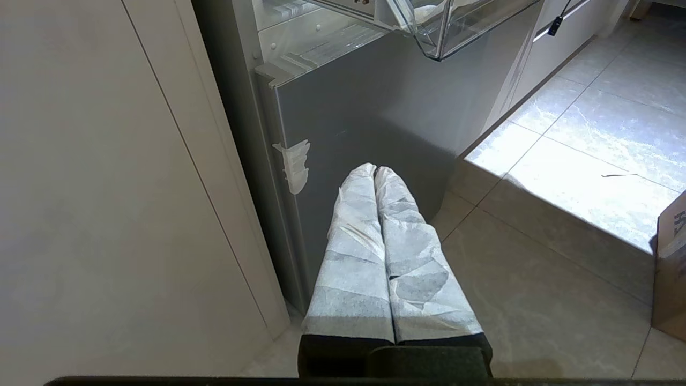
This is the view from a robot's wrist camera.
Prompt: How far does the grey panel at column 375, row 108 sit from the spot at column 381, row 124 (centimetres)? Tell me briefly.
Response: approx 5.0 centimetres

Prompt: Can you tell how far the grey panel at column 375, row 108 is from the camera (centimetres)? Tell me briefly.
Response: 63.3 centimetres.

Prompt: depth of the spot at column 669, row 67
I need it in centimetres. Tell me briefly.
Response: 212.2 centimetres or so.

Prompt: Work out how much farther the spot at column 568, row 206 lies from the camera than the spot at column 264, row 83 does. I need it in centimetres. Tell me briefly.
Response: Approximately 92.3 centimetres.

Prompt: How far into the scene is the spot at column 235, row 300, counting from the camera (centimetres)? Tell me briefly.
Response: About 78.2 centimetres from the camera.

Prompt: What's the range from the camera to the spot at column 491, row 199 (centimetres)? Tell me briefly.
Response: Close to 141.6 centimetres.

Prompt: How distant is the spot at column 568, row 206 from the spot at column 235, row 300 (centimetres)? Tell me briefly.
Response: Around 129.7 centimetres, point to point.

